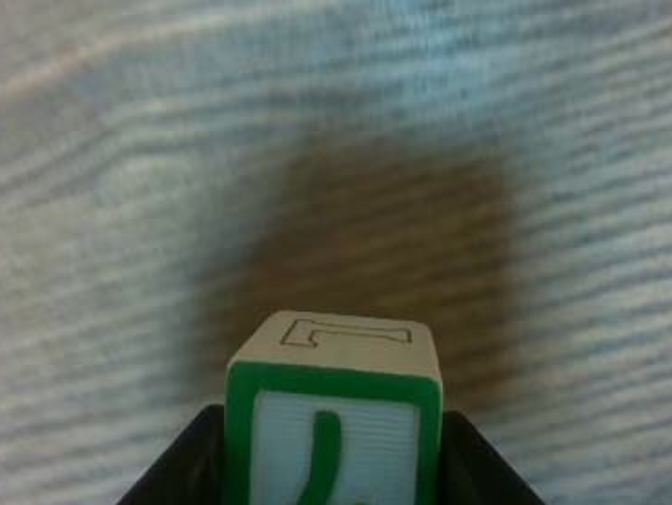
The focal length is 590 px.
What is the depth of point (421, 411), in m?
0.075
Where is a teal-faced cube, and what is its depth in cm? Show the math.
Location: (332, 383)
Edges: (227, 431), (438, 439)
Apparent size = sqrt((438 - 227)^2 + (439 - 431)^2) = 211 px
Physical size: about 2.7 cm
Distance = focal length * physical size / apparent size = 590 * 2.7 / 211 = 7.5 cm
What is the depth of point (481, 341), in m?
0.107
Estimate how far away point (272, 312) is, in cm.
10.9
